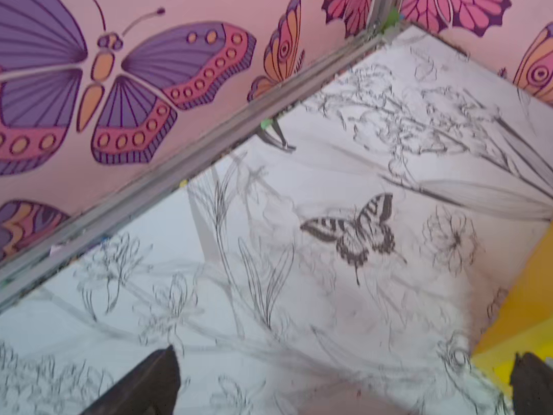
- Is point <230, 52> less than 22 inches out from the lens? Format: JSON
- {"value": true}
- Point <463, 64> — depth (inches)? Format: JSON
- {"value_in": 16}
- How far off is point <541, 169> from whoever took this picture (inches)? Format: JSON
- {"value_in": 13}
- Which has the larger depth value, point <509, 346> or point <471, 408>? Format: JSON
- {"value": "point <471, 408>"}
